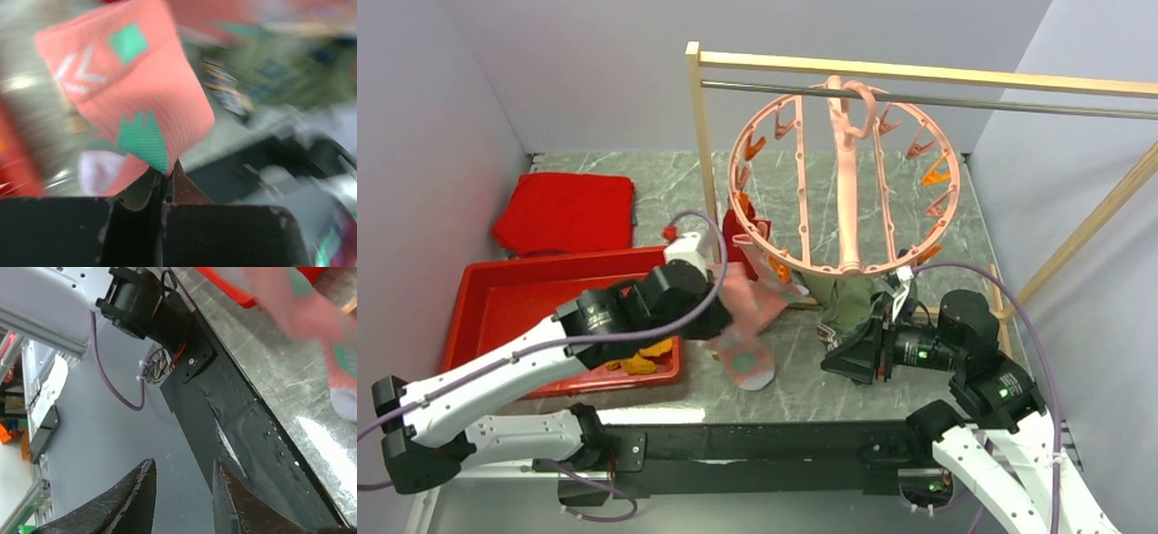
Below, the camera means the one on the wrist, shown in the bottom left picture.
To line up with the pink sock at [325, 335], the gripper must shift right.
Counting only the direction the gripper points, the pink sock at [325, 335] is ahead of the jaw tips by 5.6 inches.
